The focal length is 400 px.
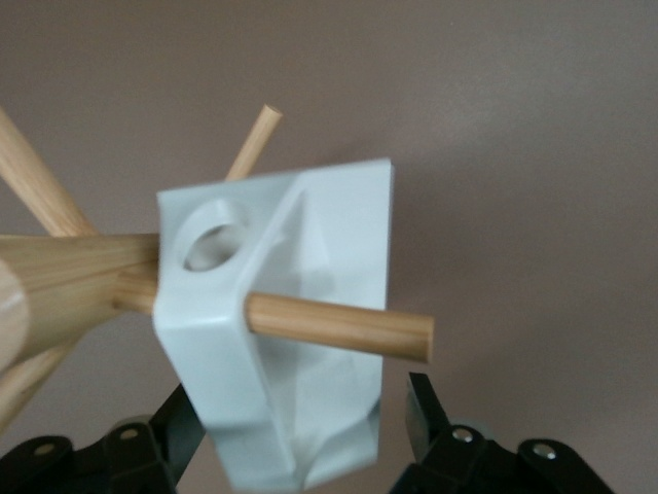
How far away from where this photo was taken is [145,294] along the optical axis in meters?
0.10

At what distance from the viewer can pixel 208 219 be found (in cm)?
10.9

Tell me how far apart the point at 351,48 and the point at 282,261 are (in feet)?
1.02

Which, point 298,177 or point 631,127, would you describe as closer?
point 298,177

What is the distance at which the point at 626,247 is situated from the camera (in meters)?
0.39

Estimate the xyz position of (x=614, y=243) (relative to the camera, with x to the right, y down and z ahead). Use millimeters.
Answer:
(278, -8, 389)

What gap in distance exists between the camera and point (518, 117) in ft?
1.22

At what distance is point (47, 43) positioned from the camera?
330mm

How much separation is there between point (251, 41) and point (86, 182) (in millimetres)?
187

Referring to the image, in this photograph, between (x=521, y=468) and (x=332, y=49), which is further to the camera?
(x=332, y=49)

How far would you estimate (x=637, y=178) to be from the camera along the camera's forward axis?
38.6 centimetres

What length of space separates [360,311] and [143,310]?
5.5cm

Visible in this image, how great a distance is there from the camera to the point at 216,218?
0.358 feet

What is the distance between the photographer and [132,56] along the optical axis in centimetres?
33.6

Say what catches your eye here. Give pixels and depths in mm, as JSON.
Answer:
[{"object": "cup", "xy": [228, 365], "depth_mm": 98}, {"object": "post", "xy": [72, 283], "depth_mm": 82}, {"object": "peg", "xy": [339, 324], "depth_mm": 87}]

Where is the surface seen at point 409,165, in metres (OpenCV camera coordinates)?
(0.071, -0.079, 0.365)

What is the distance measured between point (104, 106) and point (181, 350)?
1.063 ft

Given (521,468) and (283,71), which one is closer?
(521,468)
